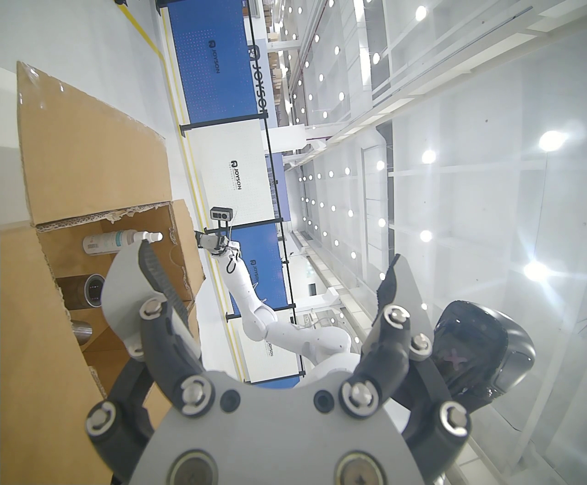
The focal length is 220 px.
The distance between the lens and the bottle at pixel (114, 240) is 38 centimeters.
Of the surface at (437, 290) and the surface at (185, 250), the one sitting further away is the surface at (437, 290).
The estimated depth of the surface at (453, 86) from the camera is 326 centimeters.
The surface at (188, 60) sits 250 centimeters from the camera.
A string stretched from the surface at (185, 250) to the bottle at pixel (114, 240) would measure 13 centimeters.
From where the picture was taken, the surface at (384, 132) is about 515 centimeters away.
